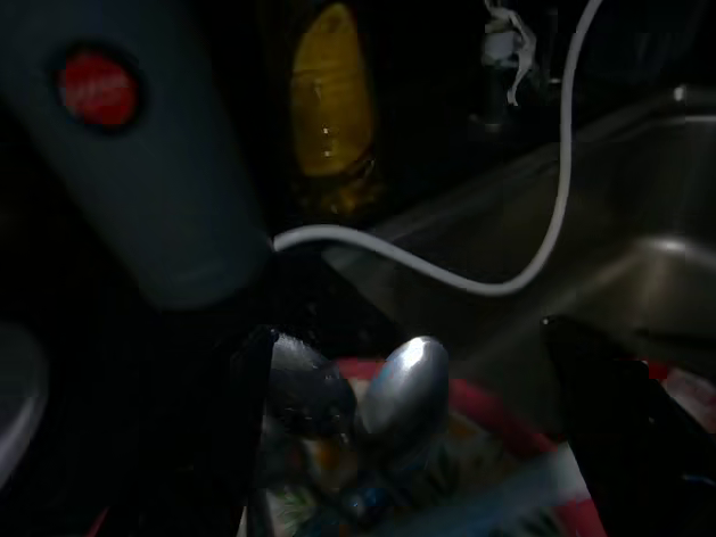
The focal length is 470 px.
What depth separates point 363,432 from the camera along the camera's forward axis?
18.4cm

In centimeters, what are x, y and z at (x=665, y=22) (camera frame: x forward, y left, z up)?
(51.4, -34.4, 27.6)

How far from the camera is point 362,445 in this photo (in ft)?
0.61

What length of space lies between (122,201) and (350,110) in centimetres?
19.1

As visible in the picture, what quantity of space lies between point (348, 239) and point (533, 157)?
0.712 ft

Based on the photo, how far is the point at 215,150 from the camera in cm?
28.0

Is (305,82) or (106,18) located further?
(305,82)

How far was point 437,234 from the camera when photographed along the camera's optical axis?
412 mm

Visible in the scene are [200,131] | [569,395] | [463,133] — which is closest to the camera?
[569,395]

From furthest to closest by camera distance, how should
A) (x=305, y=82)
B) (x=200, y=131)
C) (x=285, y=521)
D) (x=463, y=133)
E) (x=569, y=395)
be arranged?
(x=463, y=133) → (x=305, y=82) → (x=200, y=131) → (x=285, y=521) → (x=569, y=395)

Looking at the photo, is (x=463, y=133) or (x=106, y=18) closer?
(x=106, y=18)

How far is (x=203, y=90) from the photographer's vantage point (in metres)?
0.26

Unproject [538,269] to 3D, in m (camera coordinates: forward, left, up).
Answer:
(0.453, -0.177, 0.000)

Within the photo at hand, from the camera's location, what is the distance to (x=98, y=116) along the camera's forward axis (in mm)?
229

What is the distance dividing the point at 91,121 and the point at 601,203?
50.7 cm

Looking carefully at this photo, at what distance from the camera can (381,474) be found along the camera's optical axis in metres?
0.18

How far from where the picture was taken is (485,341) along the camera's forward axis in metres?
0.49

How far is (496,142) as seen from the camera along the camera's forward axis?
1.509 ft

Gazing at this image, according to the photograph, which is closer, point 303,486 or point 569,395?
point 569,395

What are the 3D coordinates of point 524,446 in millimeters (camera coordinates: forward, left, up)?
(186, -67, -72)

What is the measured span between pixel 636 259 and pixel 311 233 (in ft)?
1.45

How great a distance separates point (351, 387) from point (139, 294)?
231 mm

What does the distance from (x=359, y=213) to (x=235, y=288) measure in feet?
0.44
